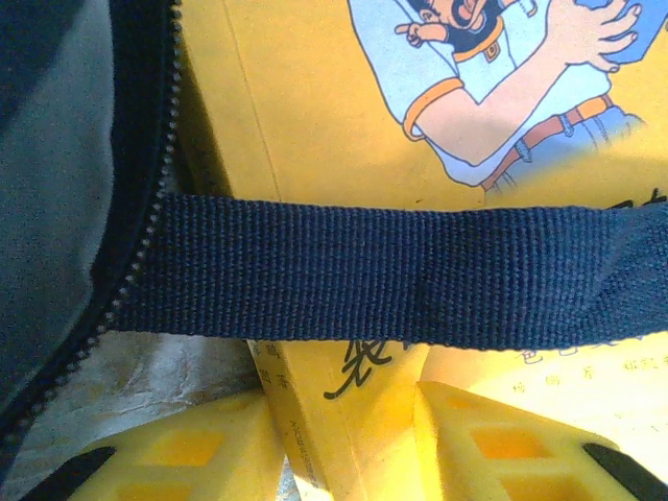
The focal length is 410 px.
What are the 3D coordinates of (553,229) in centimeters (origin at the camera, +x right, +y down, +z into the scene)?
(3.8, -0.4, 7.0)

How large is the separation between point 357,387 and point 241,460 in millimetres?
28

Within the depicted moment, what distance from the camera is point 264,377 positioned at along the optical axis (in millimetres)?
81

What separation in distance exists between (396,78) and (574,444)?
7.0cm

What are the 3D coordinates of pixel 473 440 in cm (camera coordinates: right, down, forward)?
(2.3, 3.0, 6.5)

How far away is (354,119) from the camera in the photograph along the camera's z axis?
3.05 inches

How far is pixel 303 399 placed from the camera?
7.7 cm

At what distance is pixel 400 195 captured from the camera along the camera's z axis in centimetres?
8.4

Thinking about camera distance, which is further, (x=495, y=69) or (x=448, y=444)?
(x=495, y=69)

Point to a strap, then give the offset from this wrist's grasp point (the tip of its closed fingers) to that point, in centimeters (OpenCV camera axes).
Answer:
(397,271), offset (1.0, -3.1, -2.0)

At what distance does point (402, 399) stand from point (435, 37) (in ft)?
0.25

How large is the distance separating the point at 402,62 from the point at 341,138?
0.067 ft

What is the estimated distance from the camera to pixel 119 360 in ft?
0.26

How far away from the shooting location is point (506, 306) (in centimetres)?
7.0

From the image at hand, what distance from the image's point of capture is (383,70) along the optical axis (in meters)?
0.08

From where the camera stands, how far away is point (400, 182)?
0.08 m
